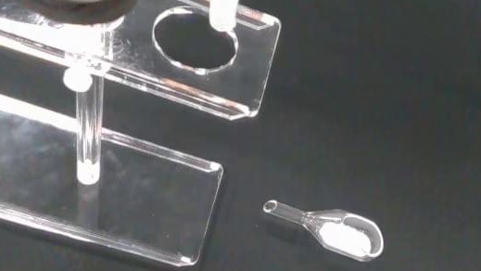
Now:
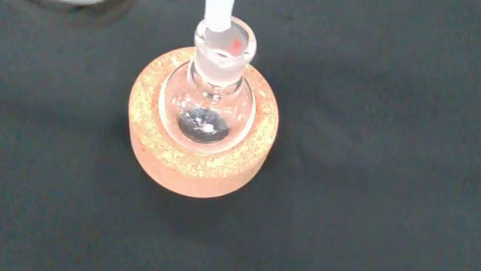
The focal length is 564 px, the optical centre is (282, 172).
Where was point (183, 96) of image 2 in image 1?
out of view
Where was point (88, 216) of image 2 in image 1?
out of view
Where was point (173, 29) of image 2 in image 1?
out of view
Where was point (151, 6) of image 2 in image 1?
out of view
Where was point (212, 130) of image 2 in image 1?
out of view
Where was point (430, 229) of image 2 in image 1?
out of view
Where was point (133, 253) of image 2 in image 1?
out of view
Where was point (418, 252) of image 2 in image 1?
out of view
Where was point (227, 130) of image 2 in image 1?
out of view
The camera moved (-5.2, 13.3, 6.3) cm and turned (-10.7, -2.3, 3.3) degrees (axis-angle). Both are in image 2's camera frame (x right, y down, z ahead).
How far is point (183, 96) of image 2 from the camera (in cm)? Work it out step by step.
Same point in image 1: out of view, so can't triangulate
Depth by eye: about 27.9 cm
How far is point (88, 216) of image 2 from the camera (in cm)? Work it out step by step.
Same point in image 1: out of view, so can't triangulate
Depth by eye: about 29.4 cm
